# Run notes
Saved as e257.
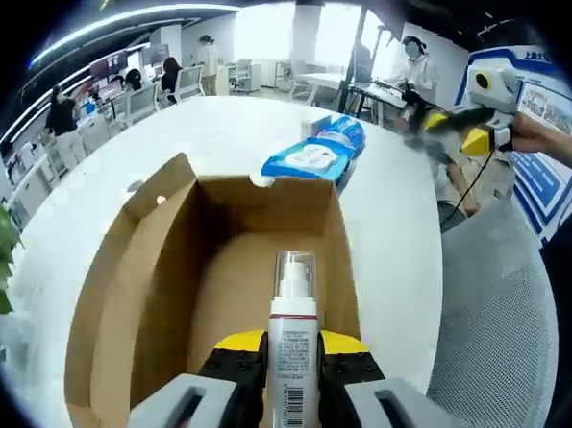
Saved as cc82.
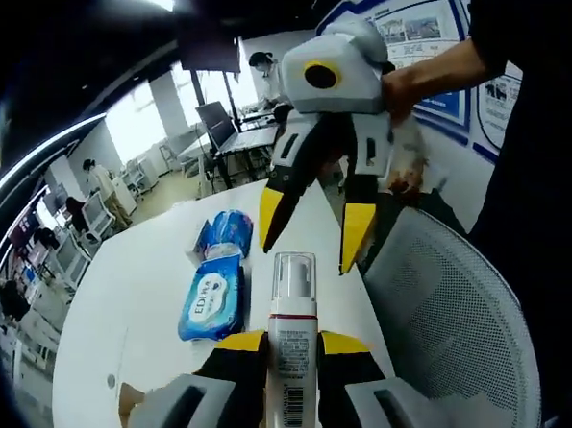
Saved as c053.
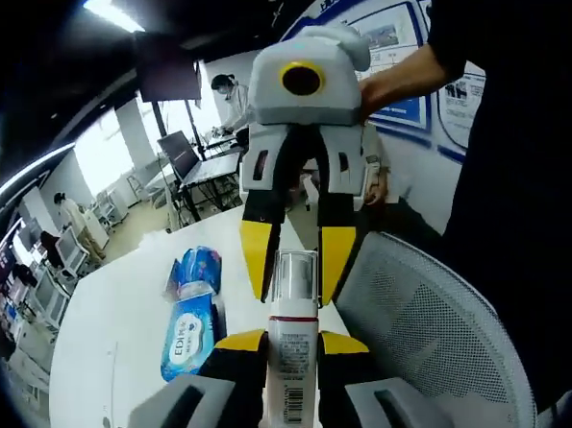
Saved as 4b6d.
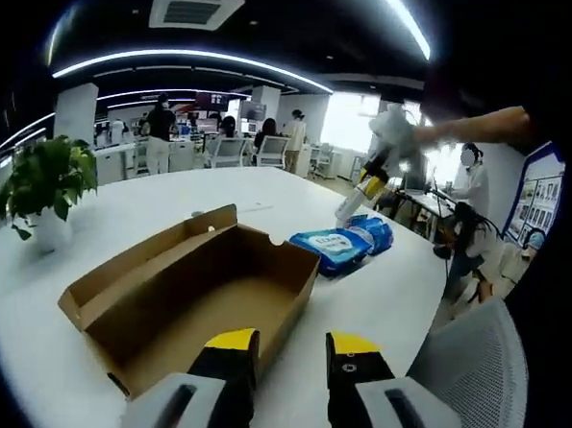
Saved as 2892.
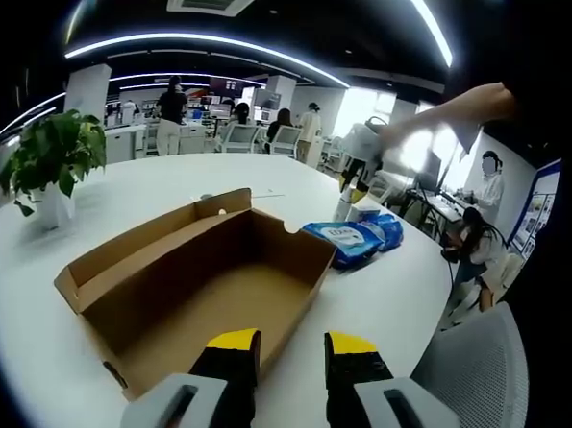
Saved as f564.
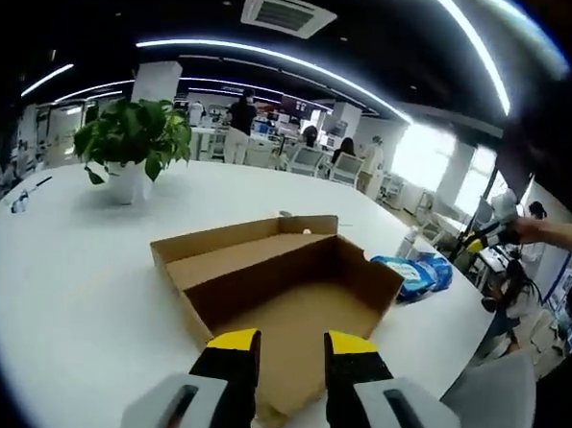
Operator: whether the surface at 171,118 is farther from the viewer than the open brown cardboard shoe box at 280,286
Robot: Yes.
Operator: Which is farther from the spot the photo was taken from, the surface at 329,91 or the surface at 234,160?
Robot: surface at 329,91
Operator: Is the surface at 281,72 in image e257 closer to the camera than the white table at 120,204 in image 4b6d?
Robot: No.
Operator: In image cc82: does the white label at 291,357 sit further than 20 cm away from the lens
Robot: No.
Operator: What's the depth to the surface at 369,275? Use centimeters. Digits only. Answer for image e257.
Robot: 23.6
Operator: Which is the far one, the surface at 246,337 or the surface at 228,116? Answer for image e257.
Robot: surface at 228,116
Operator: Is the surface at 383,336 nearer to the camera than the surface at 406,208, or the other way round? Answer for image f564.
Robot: surface at 383,336
